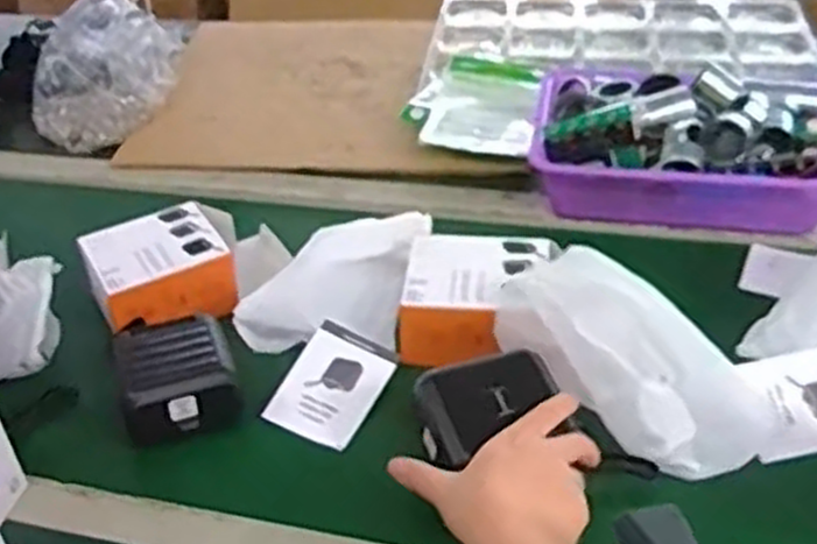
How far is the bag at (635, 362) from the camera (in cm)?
63.4
